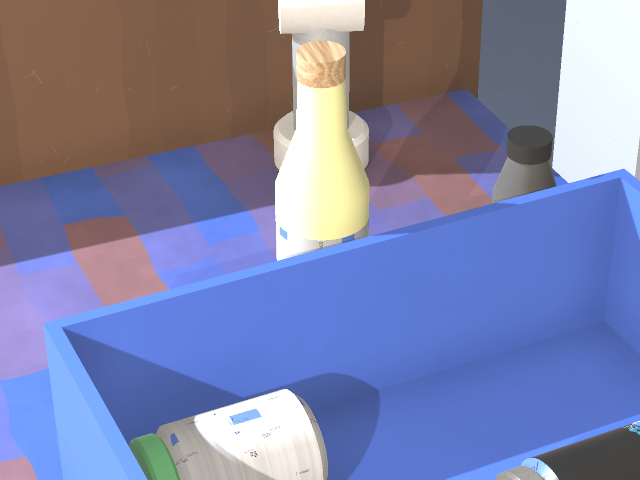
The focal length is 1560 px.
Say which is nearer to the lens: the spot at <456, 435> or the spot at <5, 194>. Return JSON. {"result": "spot at <456, 435>"}
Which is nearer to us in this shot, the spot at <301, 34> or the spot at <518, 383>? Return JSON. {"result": "spot at <518, 383>"}
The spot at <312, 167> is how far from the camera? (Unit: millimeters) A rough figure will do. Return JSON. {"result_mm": 957}
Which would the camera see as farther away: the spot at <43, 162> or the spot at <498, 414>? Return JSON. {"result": "spot at <43, 162>"}
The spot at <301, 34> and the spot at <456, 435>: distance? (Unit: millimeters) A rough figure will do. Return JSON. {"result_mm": 367}
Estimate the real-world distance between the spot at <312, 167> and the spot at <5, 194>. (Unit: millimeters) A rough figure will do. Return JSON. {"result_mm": 379}
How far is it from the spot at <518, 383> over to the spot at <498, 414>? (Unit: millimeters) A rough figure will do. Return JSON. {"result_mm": 36}
